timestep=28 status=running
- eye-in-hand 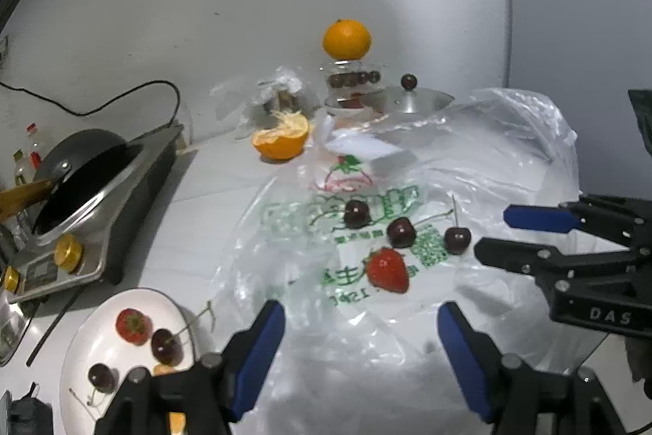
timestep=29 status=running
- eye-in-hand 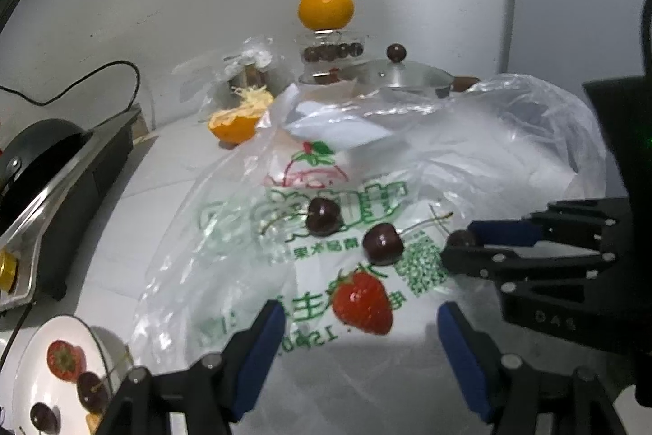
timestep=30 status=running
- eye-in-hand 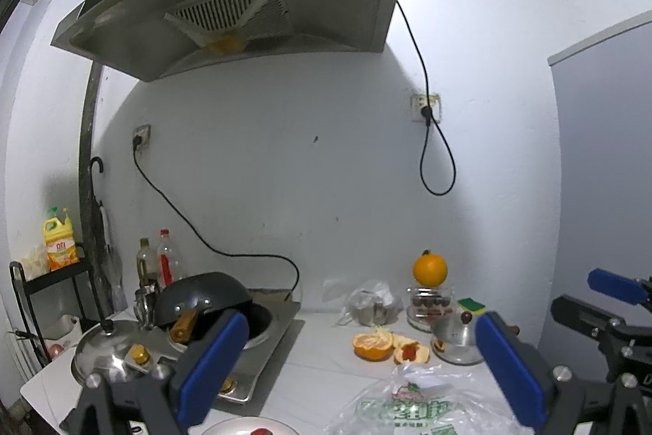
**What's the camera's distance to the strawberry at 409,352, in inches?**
Estimated at 23.2 in.

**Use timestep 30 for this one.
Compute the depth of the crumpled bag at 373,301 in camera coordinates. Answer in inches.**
28.9 in, roughly.

